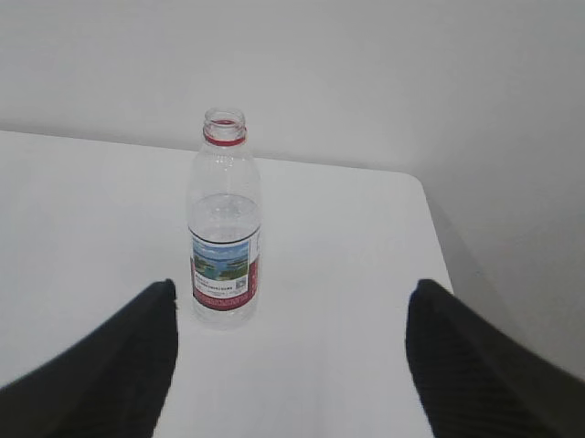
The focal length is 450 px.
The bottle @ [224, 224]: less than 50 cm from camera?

Yes

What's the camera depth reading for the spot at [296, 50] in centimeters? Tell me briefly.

It's 57.8 cm away.

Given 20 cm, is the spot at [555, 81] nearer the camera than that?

No

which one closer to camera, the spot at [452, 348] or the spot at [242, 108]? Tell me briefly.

The spot at [452, 348] is closest.

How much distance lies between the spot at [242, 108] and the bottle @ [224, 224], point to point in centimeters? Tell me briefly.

~31.8 cm

